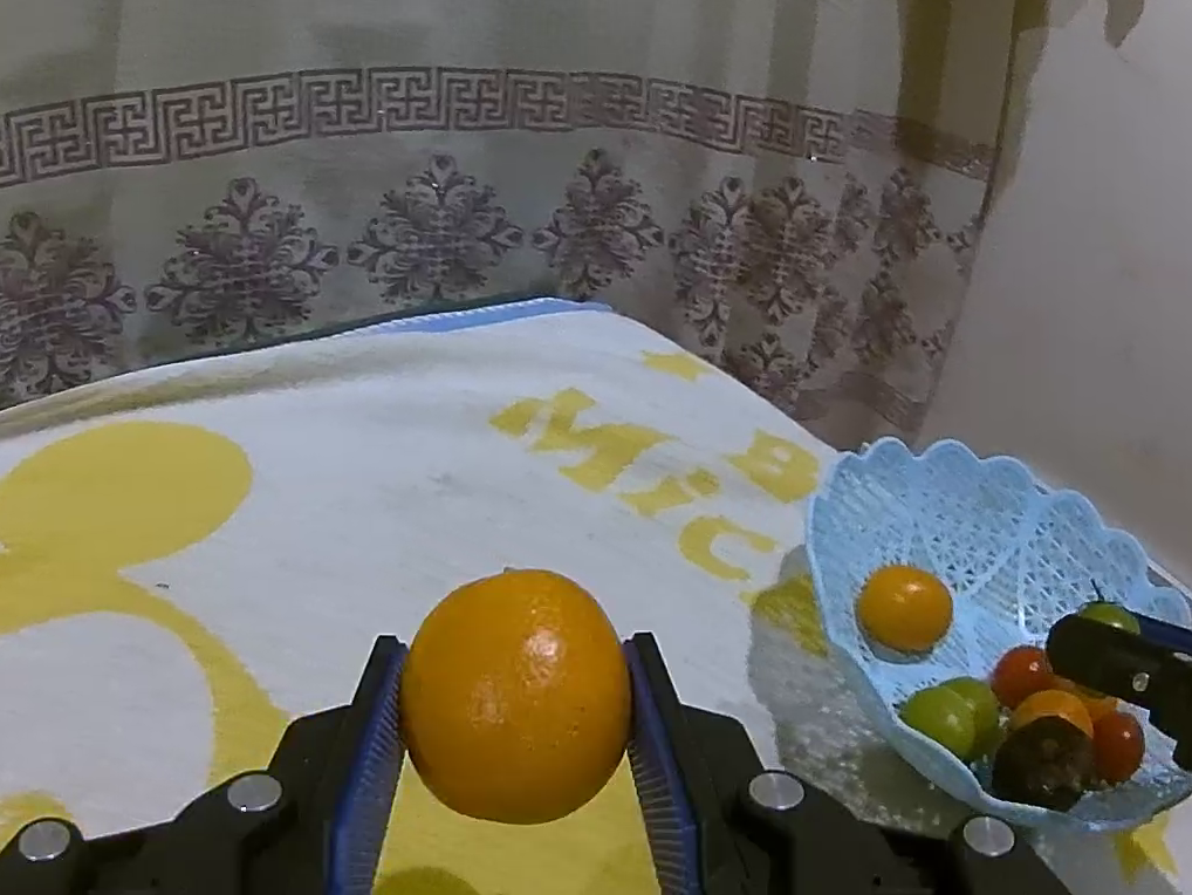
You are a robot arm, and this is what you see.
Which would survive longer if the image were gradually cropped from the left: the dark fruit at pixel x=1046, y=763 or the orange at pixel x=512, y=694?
the dark fruit

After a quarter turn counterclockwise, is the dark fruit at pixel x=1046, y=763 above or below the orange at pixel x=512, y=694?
above

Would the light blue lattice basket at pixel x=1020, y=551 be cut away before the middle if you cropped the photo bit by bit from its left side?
no

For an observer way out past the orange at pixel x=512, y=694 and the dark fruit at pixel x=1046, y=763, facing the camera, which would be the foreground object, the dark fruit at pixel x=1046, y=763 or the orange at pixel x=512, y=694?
the dark fruit

